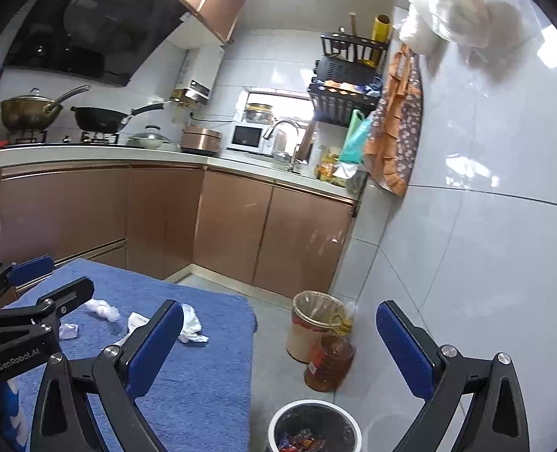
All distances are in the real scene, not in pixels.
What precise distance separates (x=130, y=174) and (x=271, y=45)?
1698mm

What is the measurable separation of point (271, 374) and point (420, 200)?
2.942 feet

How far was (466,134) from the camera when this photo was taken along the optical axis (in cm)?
37.5

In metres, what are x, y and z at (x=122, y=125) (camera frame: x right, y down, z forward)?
(-0.727, -0.480, 0.826)

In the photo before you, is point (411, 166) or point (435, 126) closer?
point (435, 126)

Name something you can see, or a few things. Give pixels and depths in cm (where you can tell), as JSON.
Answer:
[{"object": "tube", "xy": [136, 322]}, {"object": "tissue", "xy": [192, 326], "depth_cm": 39.9}, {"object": "white bin", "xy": [316, 430], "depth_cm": 48.9}, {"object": "small clear wrapper", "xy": [68, 330]}, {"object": "oil bottle", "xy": [329, 362], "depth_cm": 76.0}, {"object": "white wad", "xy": [104, 307], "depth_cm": 36.1}]

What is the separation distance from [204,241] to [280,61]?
5.234 ft

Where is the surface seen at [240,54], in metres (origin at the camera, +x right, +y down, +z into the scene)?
(-0.347, -1.566, 1.660)

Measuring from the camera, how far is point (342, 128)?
5.281ft

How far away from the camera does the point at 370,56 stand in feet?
3.46

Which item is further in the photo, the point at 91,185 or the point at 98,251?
the point at 98,251

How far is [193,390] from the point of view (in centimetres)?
28.6

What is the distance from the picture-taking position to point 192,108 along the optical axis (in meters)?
1.75

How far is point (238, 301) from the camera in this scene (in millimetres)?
575

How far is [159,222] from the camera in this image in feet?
3.48

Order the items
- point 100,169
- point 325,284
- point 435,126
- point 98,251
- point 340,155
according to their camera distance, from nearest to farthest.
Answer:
point 435,126
point 100,169
point 98,251
point 340,155
point 325,284

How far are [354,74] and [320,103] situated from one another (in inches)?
11.44

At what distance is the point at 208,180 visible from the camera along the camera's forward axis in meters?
1.35
